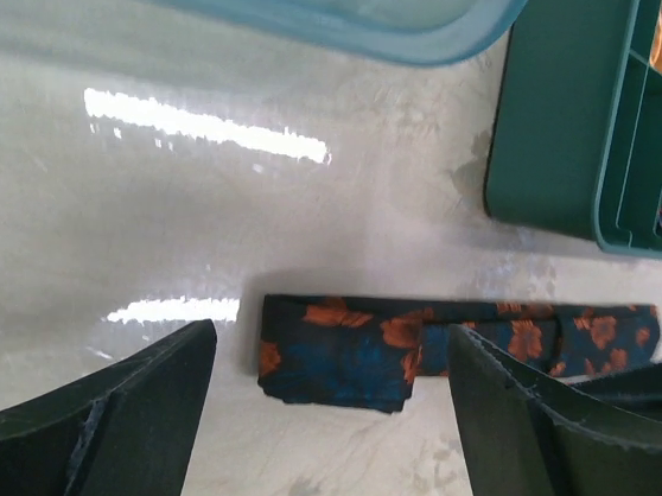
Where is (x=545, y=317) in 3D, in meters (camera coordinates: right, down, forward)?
(0.173, 0.056, 0.363)

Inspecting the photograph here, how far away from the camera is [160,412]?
10.7 cm

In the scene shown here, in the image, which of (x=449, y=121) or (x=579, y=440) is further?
(x=449, y=121)

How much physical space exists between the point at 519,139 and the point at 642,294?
1.048ft

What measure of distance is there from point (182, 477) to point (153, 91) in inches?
5.81

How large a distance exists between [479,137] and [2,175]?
258 mm

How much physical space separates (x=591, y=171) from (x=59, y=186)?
0.820 ft

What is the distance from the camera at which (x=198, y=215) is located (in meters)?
0.212

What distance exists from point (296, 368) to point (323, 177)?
98mm

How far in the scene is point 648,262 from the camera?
18.75 inches

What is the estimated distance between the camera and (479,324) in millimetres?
315

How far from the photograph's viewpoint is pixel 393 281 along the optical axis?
281 millimetres

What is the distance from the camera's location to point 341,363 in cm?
21.3

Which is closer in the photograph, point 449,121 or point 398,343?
point 398,343

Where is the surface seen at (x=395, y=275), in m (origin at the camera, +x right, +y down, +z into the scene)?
(0.040, 0.017, 0.282)

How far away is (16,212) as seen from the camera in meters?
0.175

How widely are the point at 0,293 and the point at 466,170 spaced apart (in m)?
0.255

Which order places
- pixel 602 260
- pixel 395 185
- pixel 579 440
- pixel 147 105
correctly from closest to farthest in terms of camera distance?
pixel 579 440
pixel 147 105
pixel 395 185
pixel 602 260

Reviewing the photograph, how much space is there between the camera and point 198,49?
0.656 ft

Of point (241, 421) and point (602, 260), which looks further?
point (602, 260)

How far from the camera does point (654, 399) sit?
14.4cm

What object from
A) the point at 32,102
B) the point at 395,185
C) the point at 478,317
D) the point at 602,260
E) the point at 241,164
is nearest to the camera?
the point at 32,102

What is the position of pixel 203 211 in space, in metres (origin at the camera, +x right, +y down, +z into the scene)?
(-0.058, -0.016, 0.213)
